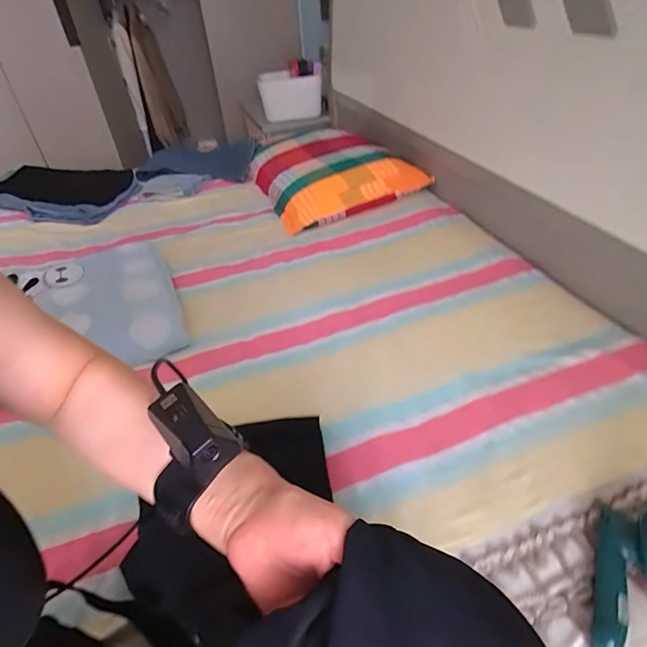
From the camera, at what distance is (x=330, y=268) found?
3.380 feet

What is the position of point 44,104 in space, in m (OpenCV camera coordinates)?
(-1.198, -0.938, 1.874)

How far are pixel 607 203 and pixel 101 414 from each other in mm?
1358

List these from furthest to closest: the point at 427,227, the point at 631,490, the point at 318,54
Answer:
the point at 318,54
the point at 427,227
the point at 631,490

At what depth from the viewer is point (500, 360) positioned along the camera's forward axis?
69.7cm

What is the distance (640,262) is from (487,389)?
1.034 feet

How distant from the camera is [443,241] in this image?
3.357 ft

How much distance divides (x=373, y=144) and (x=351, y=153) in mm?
122

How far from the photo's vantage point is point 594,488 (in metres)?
0.530

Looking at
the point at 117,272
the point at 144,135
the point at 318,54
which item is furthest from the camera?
the point at 144,135

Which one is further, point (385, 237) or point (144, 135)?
point (144, 135)

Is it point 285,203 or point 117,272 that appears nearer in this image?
point 117,272

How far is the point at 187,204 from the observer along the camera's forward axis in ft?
4.500

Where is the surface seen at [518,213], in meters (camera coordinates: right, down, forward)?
(0.404, -0.227, 0.906)

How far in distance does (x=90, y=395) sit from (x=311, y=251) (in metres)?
0.762

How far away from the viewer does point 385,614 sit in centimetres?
20.6

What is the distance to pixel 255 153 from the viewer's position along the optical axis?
57.33 inches

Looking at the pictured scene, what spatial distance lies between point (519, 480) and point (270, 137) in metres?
1.555

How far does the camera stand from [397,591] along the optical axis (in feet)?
0.699

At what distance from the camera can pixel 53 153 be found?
6.549 feet

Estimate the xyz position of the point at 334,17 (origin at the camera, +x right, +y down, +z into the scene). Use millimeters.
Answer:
(37, -1031, 1472)

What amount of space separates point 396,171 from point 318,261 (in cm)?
35.7

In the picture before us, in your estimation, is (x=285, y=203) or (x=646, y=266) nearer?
(x=646, y=266)
